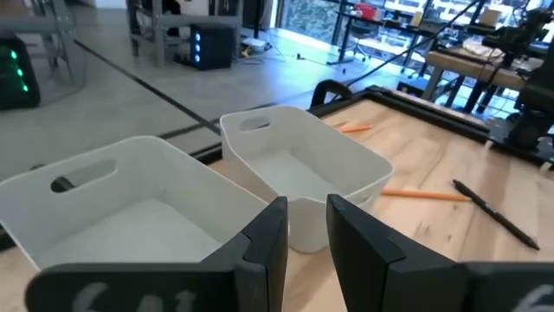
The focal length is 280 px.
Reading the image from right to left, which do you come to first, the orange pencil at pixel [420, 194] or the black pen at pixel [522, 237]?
the black pen

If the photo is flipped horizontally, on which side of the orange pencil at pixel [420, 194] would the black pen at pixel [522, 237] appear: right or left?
left

